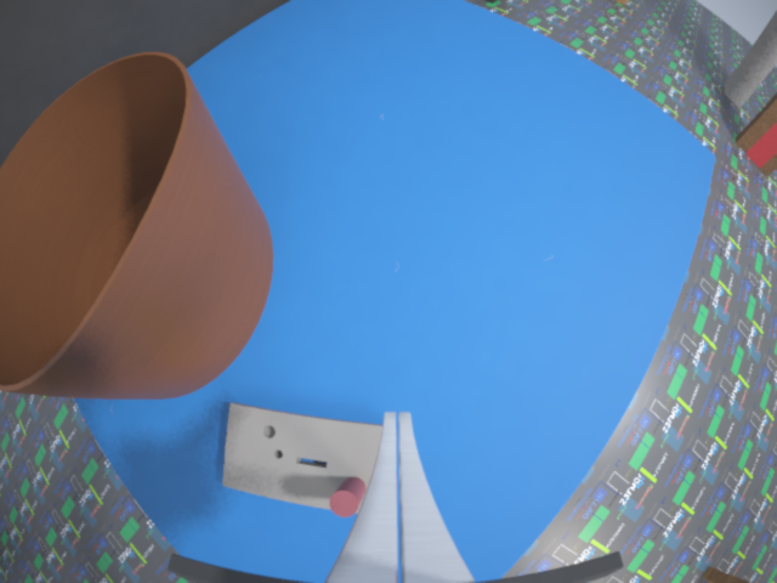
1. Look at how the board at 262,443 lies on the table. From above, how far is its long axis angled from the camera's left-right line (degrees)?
5 degrees
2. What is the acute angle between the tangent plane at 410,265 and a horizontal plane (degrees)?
0 degrees
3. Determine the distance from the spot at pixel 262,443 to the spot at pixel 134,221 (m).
0.264 metres
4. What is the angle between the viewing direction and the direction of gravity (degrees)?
18 degrees
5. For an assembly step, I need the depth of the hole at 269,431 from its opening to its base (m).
0.006 metres
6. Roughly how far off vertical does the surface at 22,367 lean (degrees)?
2 degrees
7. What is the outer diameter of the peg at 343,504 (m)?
0.017 metres
